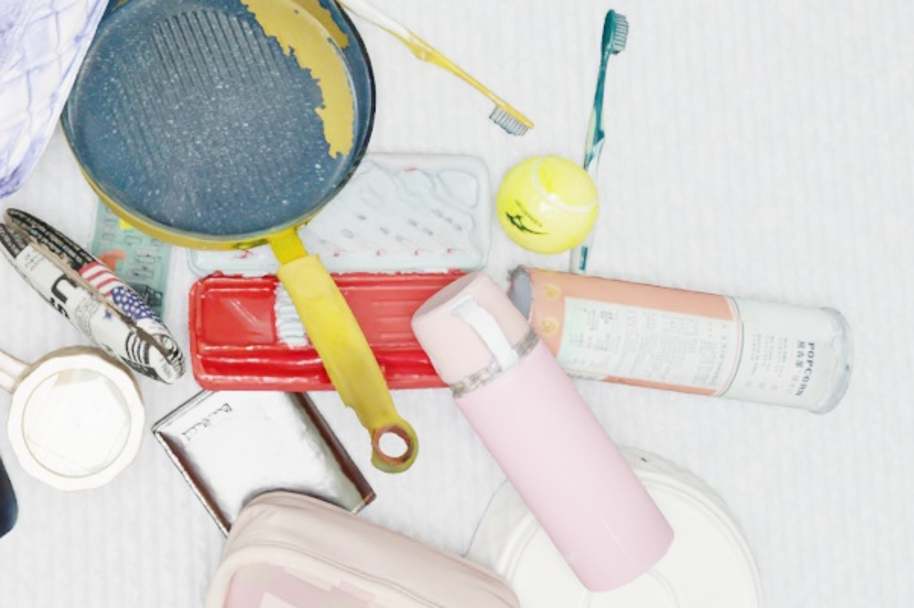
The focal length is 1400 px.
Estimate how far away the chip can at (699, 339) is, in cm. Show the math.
Opposite edges: (510, 298), (850, 348)
Actual size across the view ≈ 22.2 cm
Apparent size = √((850 − 510)² + (348 − 298)²) = 344 px
Depth = focal length × actual size ÷ apparent size = 1400 × 22.2 ÷ 344 = 90.3 cm
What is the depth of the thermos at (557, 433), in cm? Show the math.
Opposite edges: (442, 290), (642, 576)
Actual size across the view ≈ 20.8 cm
Apparent size = √((642 − 442)² + (576 − 290)²) = 349 px
Depth = focal length × actual size ÷ apparent size = 1400 × 20.8 ÷ 349 = 83.4 cm
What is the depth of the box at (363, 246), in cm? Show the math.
Opposite edges: (187, 263), (486, 263)
Actual size across the view ≈ 19.2 cm
Apparent size = 486 − 187 = 299 px
Depth = focal length × actual size ÷ apparent size = 1400 × 19.2 ÷ 299 = 89.9 cm
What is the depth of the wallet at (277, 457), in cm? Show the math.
Opposite edges: (152, 430), (374, 496)
Actual size across the view ≈ 14.8 cm
Apparent size = √((374 − 152)² + (496 − 430)²) = 232 px
Depth = focal length × actual size ÷ apparent size = 1400 × 14.8 ÷ 232 = 89.3 cm
